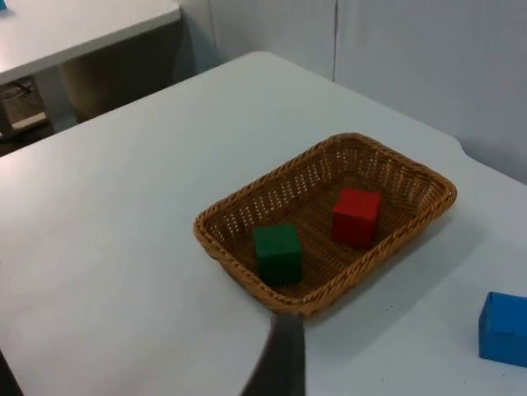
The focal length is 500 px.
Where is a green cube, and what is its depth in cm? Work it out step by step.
Position in the image: (277, 243)
Edge pixels: (275, 225), (282, 284)
Apparent size = √((282 − 275)² + (284 − 225)²) = 59 px
True size ≈ 6.9 cm
Distance = focal length × true size ÷ apparent size = 500 × 6.9 ÷ 59 = 58.5 cm
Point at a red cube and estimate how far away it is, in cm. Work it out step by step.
Position in the image: (356, 212)
Edge pixels: (349, 244), (360, 191)
Apparent size = √((360 − 349)² + (244 − 191)²) = 54 px
True size ≈ 6.6 cm
Distance = focal length × true size ÷ apparent size = 500 × 6.6 ÷ 54 = 61.1 cm
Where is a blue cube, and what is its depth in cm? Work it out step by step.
Position in the image: (504, 313)
Edge pixels: (502, 294), (502, 362)
Apparent size = 362 − 294 = 68 px
True size ≈ 6.9 cm
Distance = focal length × true size ÷ apparent size = 500 × 6.9 ÷ 68 = 50.7 cm
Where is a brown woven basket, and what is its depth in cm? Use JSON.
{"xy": [297, 194], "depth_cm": 68.5}
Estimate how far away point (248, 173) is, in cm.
76.4
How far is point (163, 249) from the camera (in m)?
0.655
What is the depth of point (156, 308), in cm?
58.7
